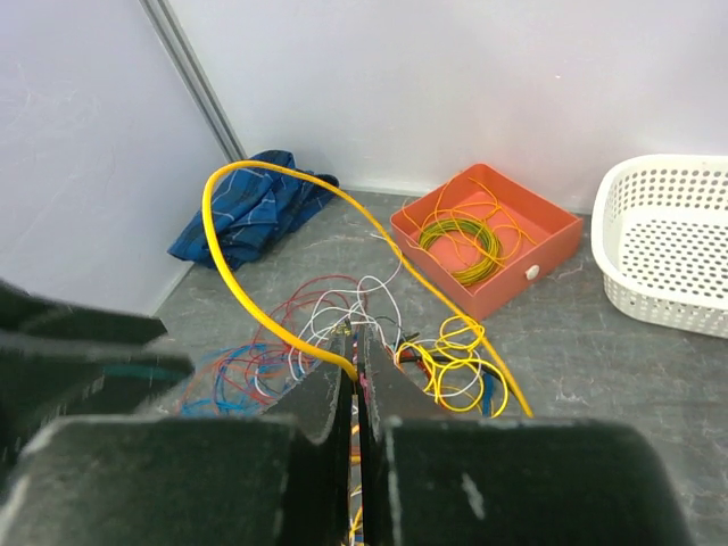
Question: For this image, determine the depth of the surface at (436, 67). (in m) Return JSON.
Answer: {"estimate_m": 0.620}

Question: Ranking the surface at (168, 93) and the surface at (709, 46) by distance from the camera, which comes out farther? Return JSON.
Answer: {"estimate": "surface at (168, 93)"}

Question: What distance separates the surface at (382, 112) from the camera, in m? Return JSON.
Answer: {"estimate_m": 0.713}

